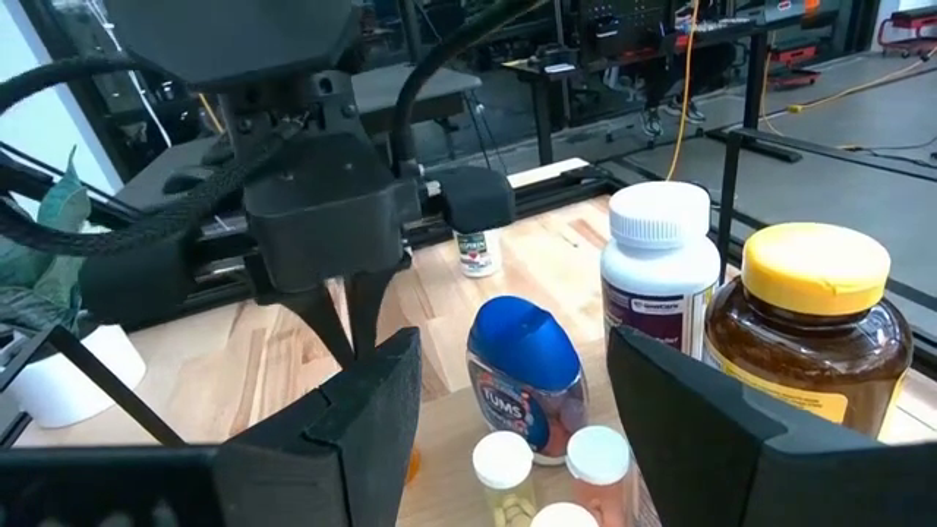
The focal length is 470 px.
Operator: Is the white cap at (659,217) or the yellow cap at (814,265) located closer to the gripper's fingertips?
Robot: The yellow cap
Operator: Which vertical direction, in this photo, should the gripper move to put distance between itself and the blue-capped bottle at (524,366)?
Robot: Up
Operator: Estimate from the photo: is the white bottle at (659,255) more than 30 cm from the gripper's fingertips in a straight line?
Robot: Nope
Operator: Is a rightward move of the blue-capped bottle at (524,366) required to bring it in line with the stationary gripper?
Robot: Nope
